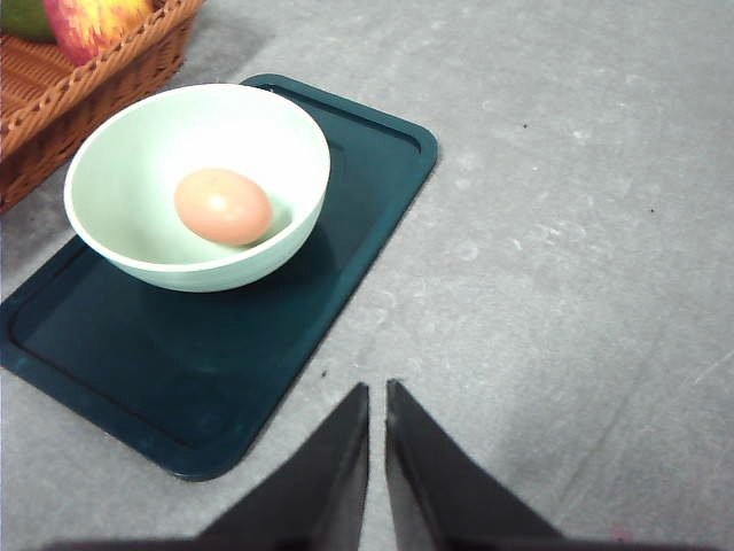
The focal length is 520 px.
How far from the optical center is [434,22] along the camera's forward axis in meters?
0.46

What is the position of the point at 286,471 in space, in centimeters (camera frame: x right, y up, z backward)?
(-1.5, -3.2, -8.4)

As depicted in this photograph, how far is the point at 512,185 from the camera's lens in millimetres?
352

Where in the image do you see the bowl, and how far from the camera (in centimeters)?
(139,246), 27.6 centimeters

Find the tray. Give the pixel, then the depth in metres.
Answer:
[288, 346], 0.279 metres

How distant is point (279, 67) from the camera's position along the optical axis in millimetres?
419

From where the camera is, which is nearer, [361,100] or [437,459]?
[437,459]

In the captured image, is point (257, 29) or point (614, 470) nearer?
point (614, 470)

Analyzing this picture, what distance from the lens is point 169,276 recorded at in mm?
238

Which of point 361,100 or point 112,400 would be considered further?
point 361,100

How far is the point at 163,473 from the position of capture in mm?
246

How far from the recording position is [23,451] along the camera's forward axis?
0.25 meters

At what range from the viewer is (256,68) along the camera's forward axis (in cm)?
41.8

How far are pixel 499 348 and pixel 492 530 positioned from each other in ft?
0.73

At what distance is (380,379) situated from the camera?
0.899 feet

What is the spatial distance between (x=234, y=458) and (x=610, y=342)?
8.14 inches

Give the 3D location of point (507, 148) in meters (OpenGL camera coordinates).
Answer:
(0.093, 0.090, -0.372)

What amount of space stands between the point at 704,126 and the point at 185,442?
1.347ft

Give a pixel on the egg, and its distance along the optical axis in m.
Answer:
(224,206), 0.274 m

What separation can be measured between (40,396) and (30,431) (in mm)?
18
